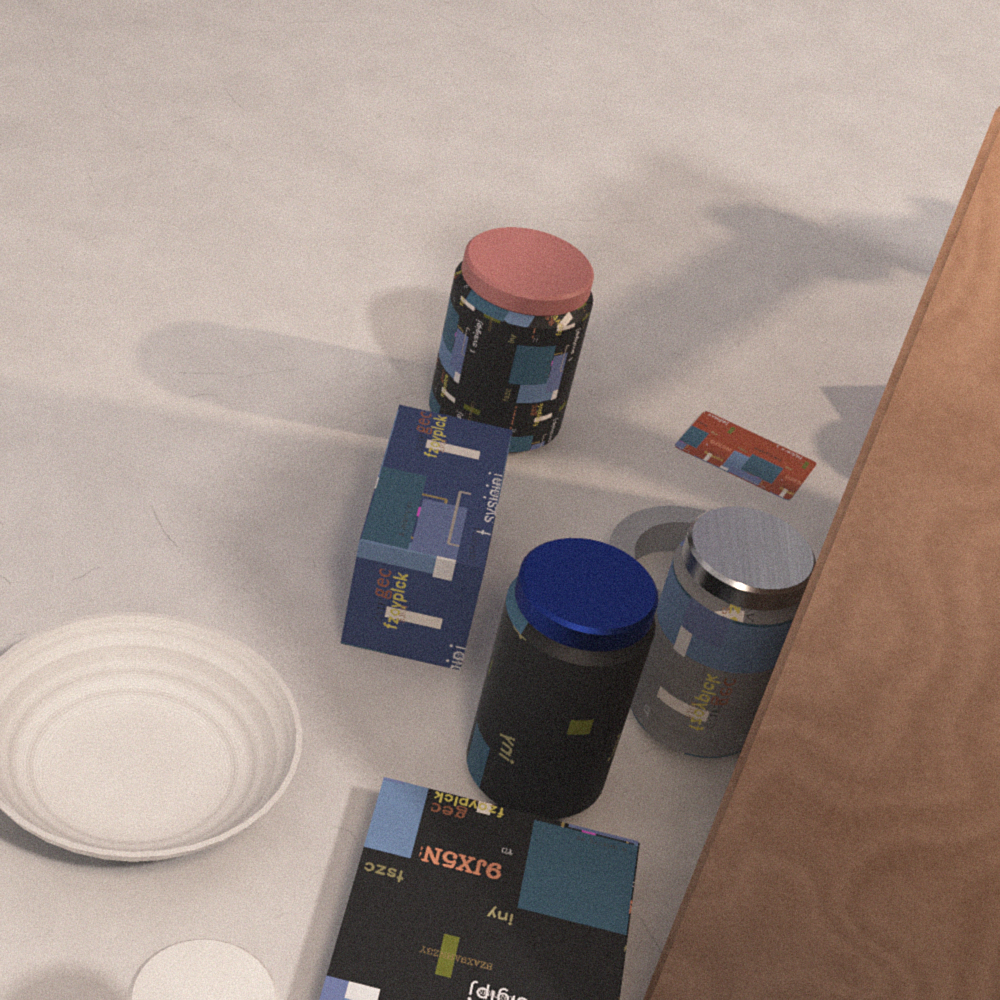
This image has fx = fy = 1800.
Query: distance the bowl seen at (141,736) and the spot at pixel (598,838)
A rough figure will do. Spell it out.
Result: two hundred thirty-seven millimetres
Query: distance the spot at pixel (555,279) and the box seen at (426,538)
A rough figure will do. Spell it out.
Result: two hundred twenty-four millimetres
Query: distance the spot at pixel (760,465) and the jar seen at (721,629)
A rough figure will do. Spell it out.
Result: three hundred seven millimetres
Query: distance the spot at pixel (745,263) and the spot at pixel (782,769)
A rough figure will do. Spell it out.
Result: eight hundred twenty-four millimetres
